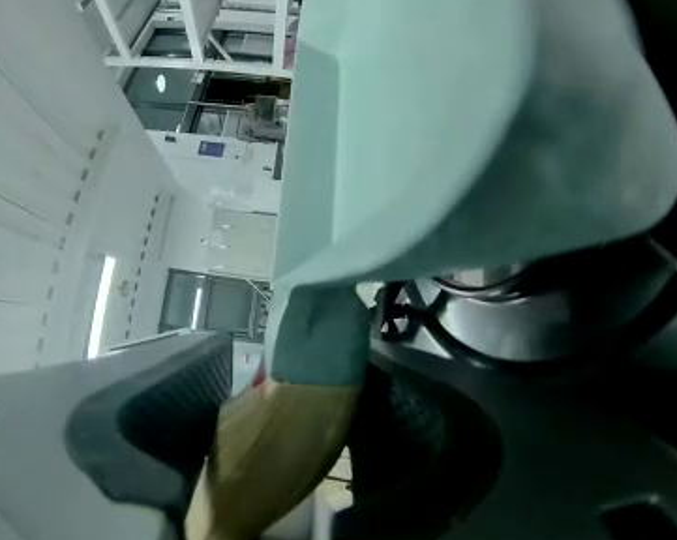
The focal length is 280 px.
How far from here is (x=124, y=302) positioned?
317.8 cm

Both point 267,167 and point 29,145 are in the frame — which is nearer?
point 29,145

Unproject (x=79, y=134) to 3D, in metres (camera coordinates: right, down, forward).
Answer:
(-2.247, -1.085, 1.665)

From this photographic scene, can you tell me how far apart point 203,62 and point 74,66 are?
5.038 ft

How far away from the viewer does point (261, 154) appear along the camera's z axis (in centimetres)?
399.9

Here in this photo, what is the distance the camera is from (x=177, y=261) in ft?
12.544

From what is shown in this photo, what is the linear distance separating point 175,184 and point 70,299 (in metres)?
2.481

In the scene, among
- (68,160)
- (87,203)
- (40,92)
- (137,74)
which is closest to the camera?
(40,92)

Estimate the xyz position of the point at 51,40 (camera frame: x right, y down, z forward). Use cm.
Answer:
(-202.5, -153.6, 95.7)

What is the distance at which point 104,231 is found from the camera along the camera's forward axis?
2381mm

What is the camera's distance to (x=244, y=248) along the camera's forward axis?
394.4 cm

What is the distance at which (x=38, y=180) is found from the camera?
4.469ft

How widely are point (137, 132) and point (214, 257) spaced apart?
6.694 ft

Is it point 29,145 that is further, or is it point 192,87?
point 192,87

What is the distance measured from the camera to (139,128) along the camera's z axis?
2361mm

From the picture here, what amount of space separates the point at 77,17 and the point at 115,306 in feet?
10.354

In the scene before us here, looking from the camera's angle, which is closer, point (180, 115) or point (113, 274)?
point (113, 274)

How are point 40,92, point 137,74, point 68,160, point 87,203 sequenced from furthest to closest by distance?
point 137,74 → point 87,203 → point 68,160 → point 40,92

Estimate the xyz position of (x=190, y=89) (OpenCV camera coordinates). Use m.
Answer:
(-2.594, -3.149, 3.917)

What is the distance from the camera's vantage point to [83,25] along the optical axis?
1136 mm

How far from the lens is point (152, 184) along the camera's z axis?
3.315 meters

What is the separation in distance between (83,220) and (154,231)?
1.722 meters

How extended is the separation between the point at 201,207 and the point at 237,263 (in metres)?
1.022
